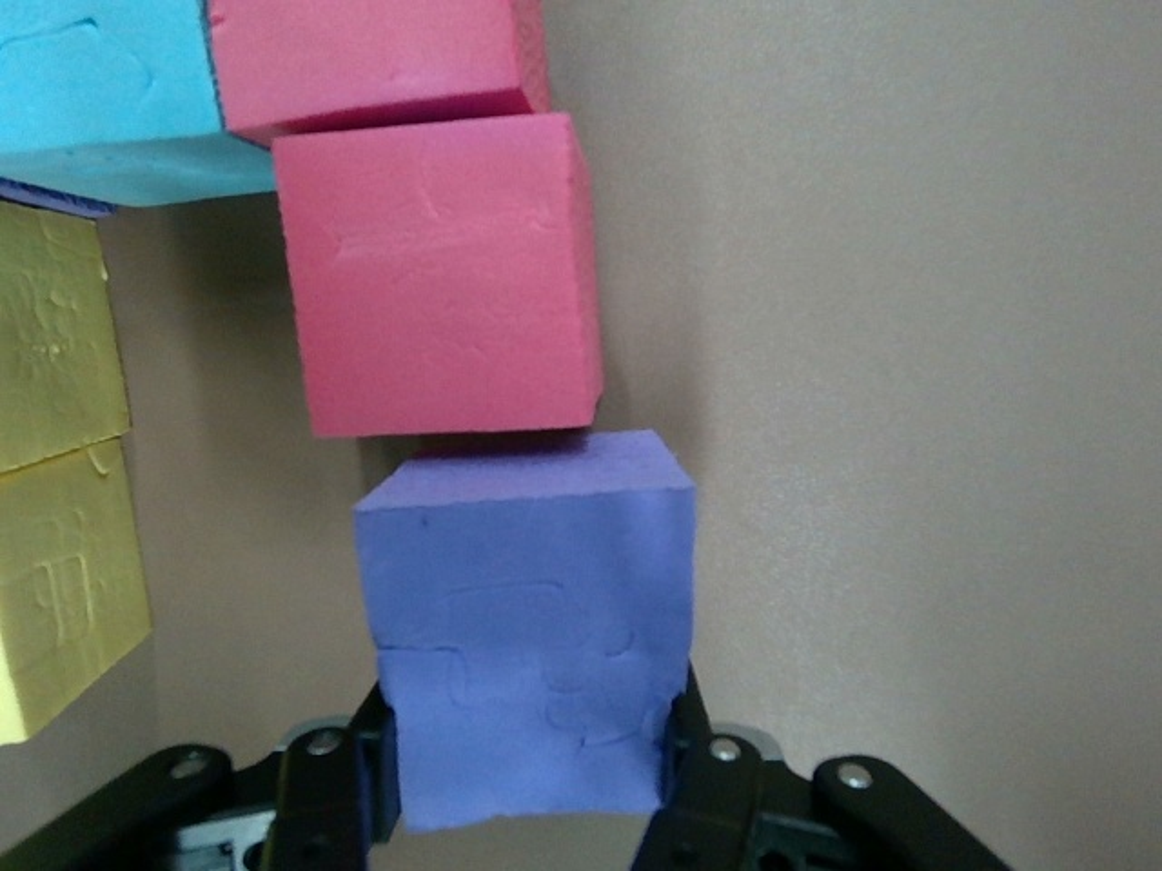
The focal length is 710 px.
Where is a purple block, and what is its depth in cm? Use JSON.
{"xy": [531, 572], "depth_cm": 12.3}
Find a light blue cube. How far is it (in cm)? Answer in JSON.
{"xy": [111, 117], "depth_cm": 13.7}
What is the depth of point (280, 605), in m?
0.22
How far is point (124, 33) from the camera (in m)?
0.13
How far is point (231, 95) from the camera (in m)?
0.13
